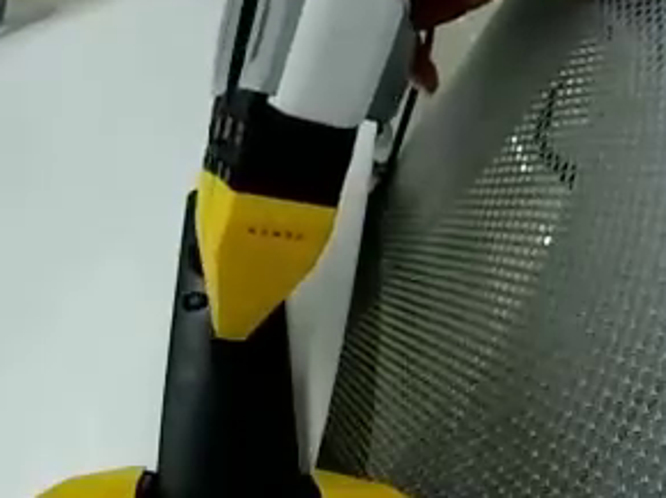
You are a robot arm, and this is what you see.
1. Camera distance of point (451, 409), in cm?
13.6 cm, roughly.
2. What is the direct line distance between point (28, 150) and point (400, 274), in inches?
Approximately 8.9 in.
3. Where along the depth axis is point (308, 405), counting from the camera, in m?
Close to 0.145 m.
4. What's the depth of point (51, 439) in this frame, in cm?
That's 12.6 cm.
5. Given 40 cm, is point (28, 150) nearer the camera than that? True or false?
true
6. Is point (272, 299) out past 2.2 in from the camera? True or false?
true
